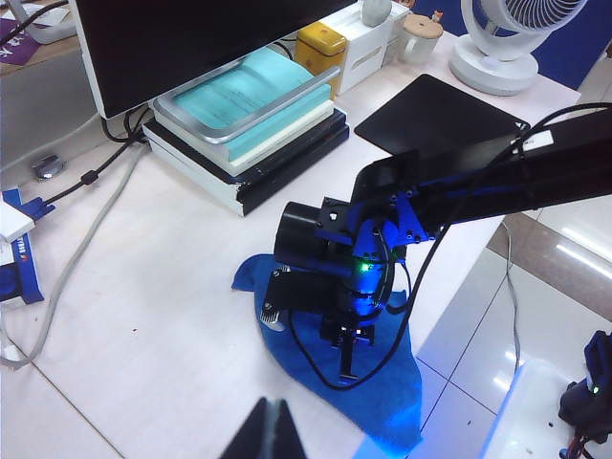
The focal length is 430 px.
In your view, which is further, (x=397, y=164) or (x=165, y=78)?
(x=165, y=78)

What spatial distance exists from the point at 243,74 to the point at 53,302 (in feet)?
1.498

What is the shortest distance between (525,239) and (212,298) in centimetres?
160.8

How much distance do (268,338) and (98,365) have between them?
0.196 meters

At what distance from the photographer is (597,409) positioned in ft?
1.595

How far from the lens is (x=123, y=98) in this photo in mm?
501

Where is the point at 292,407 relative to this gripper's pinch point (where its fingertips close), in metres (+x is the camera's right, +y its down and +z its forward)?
(-0.016, 0.166, 0.406)

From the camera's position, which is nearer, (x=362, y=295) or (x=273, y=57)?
(x=362, y=295)

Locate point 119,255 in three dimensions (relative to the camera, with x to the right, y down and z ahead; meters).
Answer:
(-0.267, 0.034, 0.597)

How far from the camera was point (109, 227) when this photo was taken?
2.052ft

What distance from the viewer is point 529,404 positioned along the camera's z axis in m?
0.566

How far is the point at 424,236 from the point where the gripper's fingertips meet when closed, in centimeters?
26.7

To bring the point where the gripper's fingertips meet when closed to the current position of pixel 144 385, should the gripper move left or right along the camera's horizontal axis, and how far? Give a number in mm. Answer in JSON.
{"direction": "left", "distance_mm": 182}

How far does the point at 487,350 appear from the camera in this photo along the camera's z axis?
1467 millimetres

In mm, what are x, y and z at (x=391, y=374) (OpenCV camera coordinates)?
(95, 177, 536)

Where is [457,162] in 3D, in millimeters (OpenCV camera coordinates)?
(105, -50, 319)

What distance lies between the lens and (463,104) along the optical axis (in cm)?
95.9

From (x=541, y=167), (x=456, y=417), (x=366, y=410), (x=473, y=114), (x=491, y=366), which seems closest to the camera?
(x=541, y=167)

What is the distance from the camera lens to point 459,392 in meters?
1.357

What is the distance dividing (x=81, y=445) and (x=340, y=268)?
0.326 metres

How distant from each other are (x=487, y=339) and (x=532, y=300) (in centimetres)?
28.0

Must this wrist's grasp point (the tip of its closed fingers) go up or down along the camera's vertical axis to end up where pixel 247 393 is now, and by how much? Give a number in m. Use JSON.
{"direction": "down", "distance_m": 0.151}

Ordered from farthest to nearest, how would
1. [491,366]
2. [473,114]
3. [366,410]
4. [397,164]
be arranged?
[491,366] > [473,114] > [366,410] > [397,164]

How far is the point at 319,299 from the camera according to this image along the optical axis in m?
0.468

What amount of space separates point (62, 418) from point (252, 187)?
14.86 inches

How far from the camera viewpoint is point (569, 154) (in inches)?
11.21

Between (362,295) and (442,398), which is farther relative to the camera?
(442,398)
